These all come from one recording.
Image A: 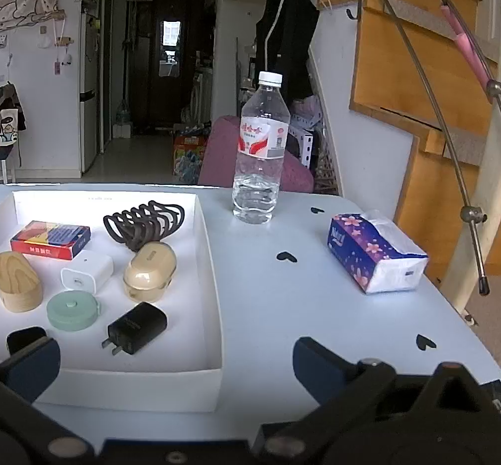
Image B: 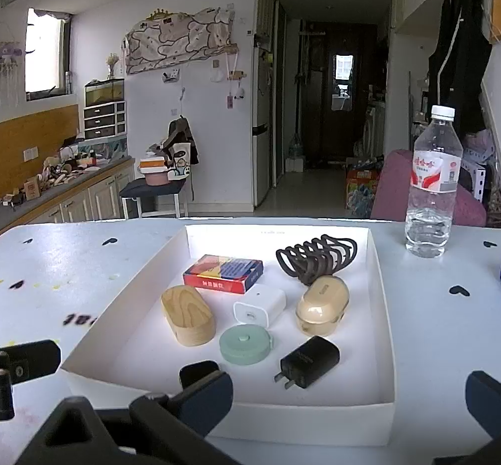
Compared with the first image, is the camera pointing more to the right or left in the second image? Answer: left
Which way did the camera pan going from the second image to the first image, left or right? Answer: right
